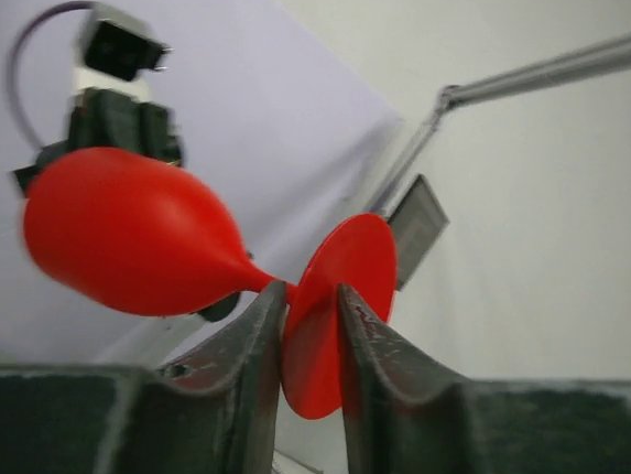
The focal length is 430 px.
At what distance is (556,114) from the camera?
1.086m

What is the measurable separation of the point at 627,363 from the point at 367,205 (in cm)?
102.3

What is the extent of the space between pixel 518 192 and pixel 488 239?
0.143 metres

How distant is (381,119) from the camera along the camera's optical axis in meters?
0.948

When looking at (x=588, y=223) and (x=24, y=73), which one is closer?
(x=24, y=73)

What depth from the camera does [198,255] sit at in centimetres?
18.7

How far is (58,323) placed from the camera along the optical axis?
0.853 meters

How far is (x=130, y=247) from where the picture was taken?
18.5cm

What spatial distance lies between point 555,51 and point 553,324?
2.346 feet

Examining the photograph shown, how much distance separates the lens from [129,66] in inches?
12.81

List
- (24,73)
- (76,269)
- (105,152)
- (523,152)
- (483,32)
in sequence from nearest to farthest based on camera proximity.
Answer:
(76,269) < (105,152) < (24,73) < (483,32) < (523,152)

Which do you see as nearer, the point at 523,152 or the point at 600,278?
the point at 523,152

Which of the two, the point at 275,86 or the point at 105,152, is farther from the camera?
the point at 275,86

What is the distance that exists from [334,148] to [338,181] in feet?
0.235

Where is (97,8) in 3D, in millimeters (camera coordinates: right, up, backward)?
(-158, 165, -308)

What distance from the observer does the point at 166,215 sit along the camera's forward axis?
0.615ft

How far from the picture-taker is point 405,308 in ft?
3.500

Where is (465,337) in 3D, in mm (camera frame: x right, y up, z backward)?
(391, -263, -1124)

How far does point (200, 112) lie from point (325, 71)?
272mm

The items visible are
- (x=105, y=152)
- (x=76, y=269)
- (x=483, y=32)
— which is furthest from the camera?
(x=483, y=32)

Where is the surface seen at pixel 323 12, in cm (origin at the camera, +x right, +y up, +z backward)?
(1.6, 46.4, -88.6)

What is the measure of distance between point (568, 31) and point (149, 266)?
1.201 m

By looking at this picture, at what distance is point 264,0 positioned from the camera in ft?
2.775
